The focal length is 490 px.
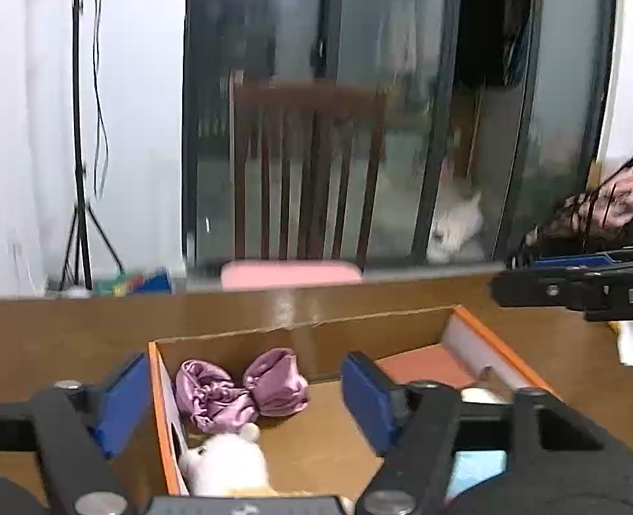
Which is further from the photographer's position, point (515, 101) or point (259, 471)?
point (515, 101)

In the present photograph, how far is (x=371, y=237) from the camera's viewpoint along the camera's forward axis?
8.064 ft

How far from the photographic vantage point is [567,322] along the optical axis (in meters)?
0.664

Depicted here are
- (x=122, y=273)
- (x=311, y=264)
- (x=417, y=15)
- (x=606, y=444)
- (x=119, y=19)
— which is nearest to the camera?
(x=606, y=444)

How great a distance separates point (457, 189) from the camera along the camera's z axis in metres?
2.730

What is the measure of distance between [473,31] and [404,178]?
2.915 ft

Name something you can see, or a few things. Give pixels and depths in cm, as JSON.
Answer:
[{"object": "white plush toy", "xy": [227, 464], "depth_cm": 32.1}, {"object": "open cardboard box", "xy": [316, 329], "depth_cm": 48.3}, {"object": "brown wooden table", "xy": [19, 329], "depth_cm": 51.0}, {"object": "black tripod", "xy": [77, 64], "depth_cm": 137.7}]

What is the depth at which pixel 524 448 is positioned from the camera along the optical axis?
76mm

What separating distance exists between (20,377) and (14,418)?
44.6 cm

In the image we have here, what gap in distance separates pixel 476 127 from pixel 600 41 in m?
0.950

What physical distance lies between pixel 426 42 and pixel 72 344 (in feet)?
6.772

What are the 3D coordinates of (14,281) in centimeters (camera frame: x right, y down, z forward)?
(-98.5, 8.7, 140.8)

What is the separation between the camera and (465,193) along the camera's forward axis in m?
2.777

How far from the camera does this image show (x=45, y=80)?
152.2cm

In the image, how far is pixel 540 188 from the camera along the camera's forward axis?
8.598ft

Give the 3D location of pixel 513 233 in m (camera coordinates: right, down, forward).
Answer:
(1.150, -0.131, 2.706)

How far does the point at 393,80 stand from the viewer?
213.0 centimetres

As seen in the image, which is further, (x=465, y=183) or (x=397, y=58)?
(x=465, y=183)
